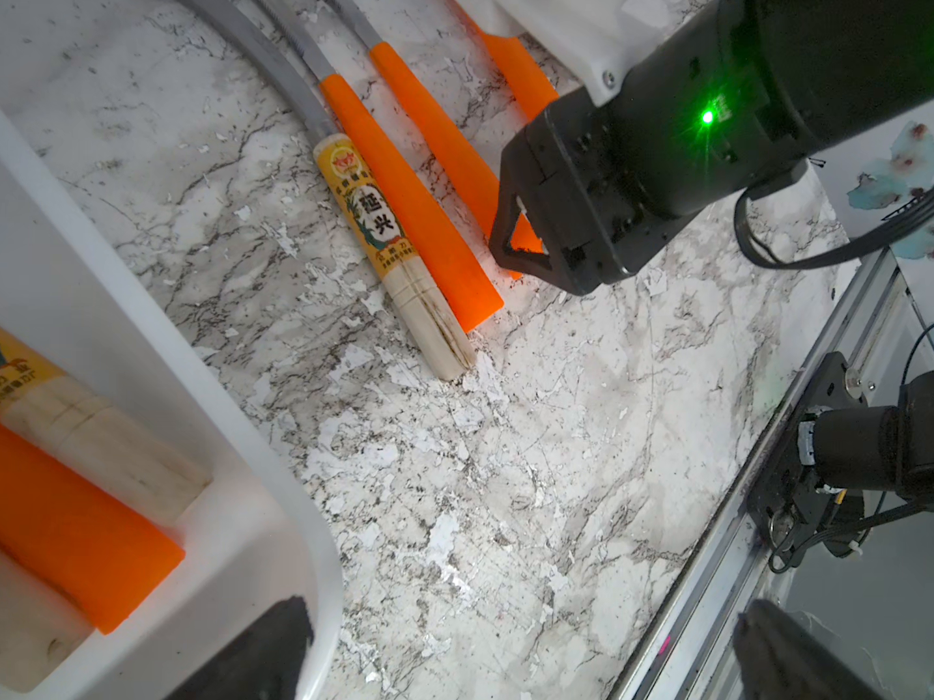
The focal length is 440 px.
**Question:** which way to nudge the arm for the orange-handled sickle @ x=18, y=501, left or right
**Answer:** Going by the photo, left.

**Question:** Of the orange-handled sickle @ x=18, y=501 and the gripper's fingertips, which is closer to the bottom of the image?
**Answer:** The gripper's fingertips are closer to the bottom edge than the orange-handled sickle @ x=18, y=501.

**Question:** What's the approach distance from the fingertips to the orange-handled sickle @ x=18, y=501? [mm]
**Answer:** 48 millimeters along the approach axis.

